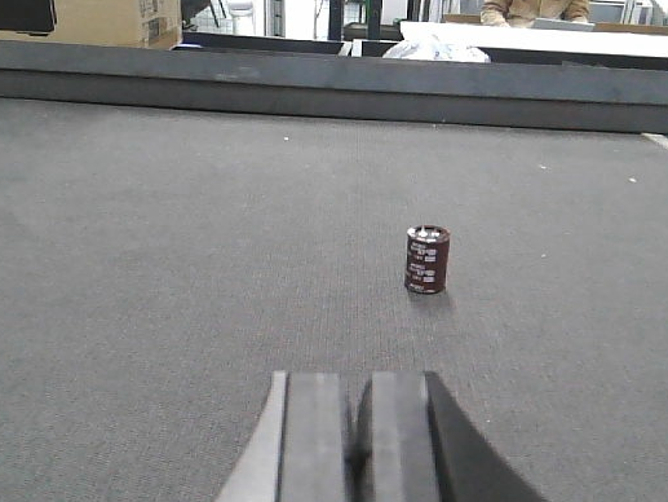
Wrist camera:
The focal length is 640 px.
Query: farther from camera: the dark grey felt table at column 137, row 241 or the cylindrical capacitor at column 425, row 259?
[A] the cylindrical capacitor
[B] the dark grey felt table
Result: B
Query: How much more remote from the camera is point column 547, row 141 than point column 80, row 271?
[A] 340 mm
[B] 510 mm
[C] 226 mm
[D] 151 mm
Result: A
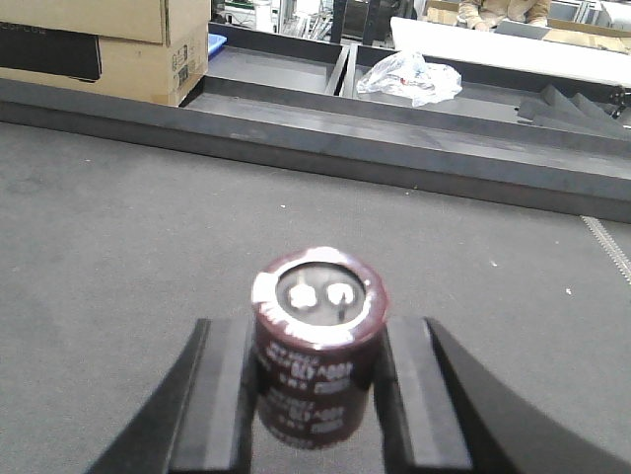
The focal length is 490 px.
Query: farther from camera: the crumpled plastic bag at column 409, row 74 or the dark grey felt table at column 119, row 227?
[A] the crumpled plastic bag
[B] the dark grey felt table
Result: A
Query: How much more remote from the camera is point column 71, row 56 than the dark maroon cylindrical capacitor at column 317, row 297?
[A] 301 mm
[B] 655 mm
Result: B
